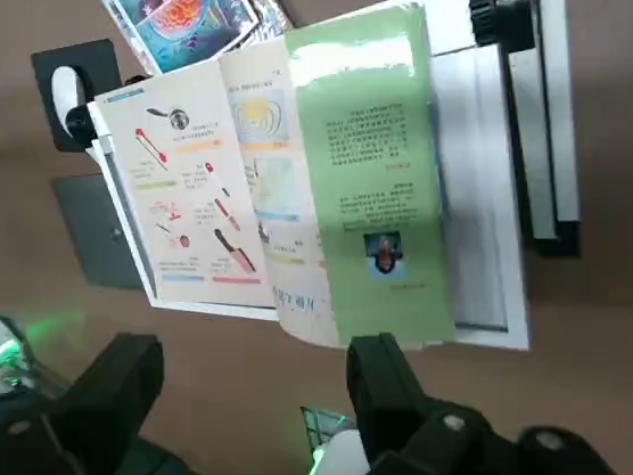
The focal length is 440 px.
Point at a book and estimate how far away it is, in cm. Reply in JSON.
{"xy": [277, 158], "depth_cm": 33.4}
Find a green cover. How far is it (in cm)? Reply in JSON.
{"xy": [358, 67], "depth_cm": 29.0}
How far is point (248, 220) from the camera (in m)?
0.41
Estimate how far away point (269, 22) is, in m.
0.47
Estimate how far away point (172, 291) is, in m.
0.51
